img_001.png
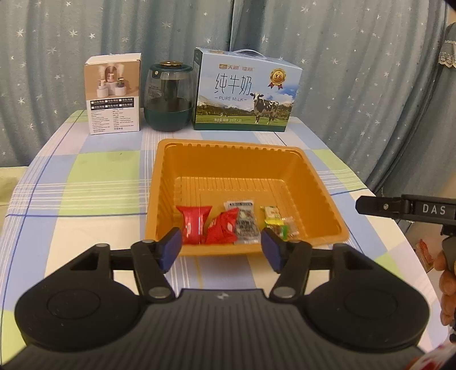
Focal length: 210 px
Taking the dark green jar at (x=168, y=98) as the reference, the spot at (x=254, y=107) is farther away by 0.083m.
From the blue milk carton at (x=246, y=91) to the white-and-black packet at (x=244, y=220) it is 0.348m.
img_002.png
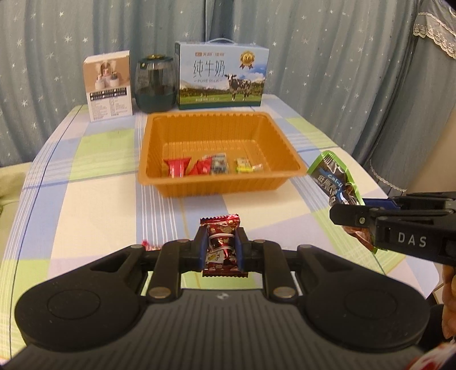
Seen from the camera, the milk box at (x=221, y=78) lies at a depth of 0.587m.
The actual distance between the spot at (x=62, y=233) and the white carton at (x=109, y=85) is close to 0.417m.
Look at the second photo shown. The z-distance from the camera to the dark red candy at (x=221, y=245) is 0.144m.
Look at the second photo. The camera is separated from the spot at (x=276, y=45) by 0.728m.
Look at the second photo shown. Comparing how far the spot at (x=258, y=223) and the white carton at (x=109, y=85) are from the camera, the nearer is the spot at (x=258, y=223).
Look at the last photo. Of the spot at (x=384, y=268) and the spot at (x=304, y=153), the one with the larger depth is the spot at (x=304, y=153).
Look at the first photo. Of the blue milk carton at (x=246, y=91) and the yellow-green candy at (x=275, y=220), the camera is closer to the yellow-green candy.
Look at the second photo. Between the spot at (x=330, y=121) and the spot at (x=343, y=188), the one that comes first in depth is the spot at (x=343, y=188).
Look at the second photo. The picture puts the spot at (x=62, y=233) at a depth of 0.265m.
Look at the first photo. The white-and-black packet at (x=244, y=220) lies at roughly 0.308m from the camera.
